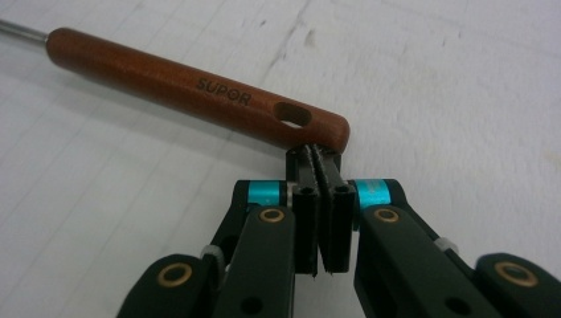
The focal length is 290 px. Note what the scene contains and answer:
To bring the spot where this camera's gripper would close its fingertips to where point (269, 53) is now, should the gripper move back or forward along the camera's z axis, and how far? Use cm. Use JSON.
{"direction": "forward", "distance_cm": 2.4}

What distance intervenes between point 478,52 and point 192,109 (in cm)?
13.6

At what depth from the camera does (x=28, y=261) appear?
10.2cm

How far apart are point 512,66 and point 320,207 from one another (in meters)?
0.127

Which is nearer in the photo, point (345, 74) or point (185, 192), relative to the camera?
point (185, 192)

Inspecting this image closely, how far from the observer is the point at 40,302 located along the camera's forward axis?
0.098 metres

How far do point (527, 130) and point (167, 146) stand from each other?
15.3 cm

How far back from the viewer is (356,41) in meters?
0.139

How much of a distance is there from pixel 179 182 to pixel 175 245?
0.079 feet

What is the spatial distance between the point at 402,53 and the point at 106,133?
0.455 ft

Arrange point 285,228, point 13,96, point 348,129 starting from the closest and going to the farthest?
point 285,228, point 348,129, point 13,96

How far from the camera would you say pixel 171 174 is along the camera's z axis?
114mm

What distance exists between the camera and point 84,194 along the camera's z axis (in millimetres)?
111

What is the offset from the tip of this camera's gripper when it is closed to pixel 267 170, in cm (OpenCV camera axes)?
(-1.4, -0.2, 0.3)

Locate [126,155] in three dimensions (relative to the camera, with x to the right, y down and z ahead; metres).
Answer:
(-0.063, -0.001, 0.117)

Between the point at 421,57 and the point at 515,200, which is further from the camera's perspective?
the point at 421,57

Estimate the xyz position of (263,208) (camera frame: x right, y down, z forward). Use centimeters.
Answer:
(-0.4, 1.2, 7.0)

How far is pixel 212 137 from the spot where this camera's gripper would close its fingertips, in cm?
4.1

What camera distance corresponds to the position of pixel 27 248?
4.10 inches

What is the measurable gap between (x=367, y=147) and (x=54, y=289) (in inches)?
4.97

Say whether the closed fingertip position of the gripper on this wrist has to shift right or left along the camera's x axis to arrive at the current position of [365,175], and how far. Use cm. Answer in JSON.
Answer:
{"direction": "right", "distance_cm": 2.5}

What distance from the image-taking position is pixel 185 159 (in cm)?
11.7

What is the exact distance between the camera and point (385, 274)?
0.184 ft

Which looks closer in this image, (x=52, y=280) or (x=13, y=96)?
(x=52, y=280)

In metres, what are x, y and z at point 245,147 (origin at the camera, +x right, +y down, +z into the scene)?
(-0.014, -0.004, 0.119)

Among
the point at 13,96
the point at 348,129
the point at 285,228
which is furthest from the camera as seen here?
the point at 13,96

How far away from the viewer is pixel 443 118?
124 mm
